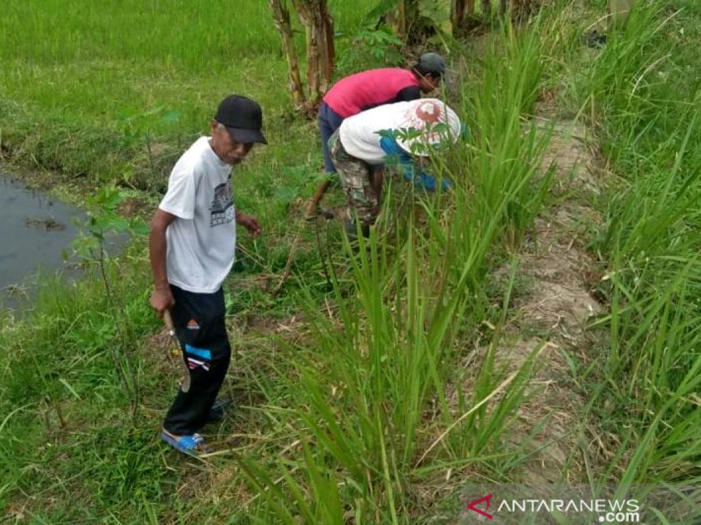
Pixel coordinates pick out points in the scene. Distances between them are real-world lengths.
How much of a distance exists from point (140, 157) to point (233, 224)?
10.8 feet

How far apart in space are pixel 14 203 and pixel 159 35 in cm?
325

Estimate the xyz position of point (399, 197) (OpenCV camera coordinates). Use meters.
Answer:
(0.24, -0.32, 3.60)

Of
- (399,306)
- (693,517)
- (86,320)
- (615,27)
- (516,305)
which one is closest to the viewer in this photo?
(693,517)

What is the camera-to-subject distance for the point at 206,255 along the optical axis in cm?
265

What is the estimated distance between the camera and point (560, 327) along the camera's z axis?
2427 mm

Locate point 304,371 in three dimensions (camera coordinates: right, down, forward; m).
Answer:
(-0.12, 0.29, 1.89)

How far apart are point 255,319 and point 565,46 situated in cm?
253

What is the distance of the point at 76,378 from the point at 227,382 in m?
0.81

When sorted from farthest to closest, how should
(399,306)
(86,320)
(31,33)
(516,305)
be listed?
1. (31,33)
2. (86,320)
3. (516,305)
4. (399,306)

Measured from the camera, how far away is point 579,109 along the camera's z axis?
3.86 metres

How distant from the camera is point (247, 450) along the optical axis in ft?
7.96

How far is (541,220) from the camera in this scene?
3.06 m

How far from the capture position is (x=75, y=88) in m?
6.86

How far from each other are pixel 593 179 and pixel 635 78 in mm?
1013

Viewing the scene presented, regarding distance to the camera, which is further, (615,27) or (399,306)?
(615,27)

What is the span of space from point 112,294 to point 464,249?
2121mm

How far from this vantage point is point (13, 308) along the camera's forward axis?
4.36m

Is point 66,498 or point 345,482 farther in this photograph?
point 66,498

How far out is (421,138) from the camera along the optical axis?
3065 millimetres

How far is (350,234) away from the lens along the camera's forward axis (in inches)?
150

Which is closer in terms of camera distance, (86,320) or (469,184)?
(469,184)

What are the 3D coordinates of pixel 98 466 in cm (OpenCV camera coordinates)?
(-96, 78, 273)
